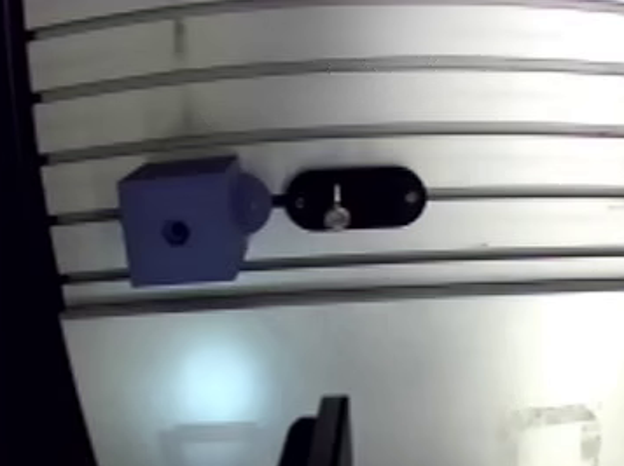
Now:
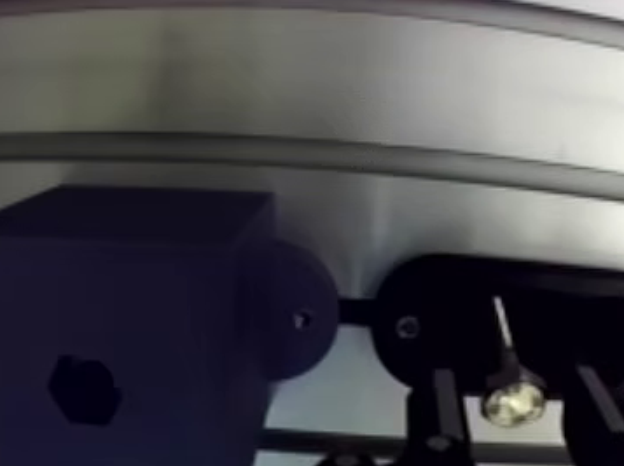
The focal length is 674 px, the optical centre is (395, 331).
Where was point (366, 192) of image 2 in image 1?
[276, 149]
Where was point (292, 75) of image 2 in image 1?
[239, 106]
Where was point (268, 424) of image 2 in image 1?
[247, 257]
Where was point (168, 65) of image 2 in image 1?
[187, 108]
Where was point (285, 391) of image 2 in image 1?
[253, 239]
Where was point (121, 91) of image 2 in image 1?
[168, 121]
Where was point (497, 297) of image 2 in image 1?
[336, 184]
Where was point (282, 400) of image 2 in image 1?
[252, 244]
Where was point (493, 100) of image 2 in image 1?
[323, 103]
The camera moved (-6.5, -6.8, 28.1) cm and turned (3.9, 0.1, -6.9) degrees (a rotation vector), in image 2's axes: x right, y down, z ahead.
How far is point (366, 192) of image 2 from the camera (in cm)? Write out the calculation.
Match in image 1: (276, 149)
Lens distortion: too large to triangulate
Estimated depth ≈ 20.4 cm
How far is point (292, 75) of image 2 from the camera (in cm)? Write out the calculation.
Match in image 1: (239, 106)
Lens distortion: too large to triangulate
Estimated depth ≈ 19.0 cm
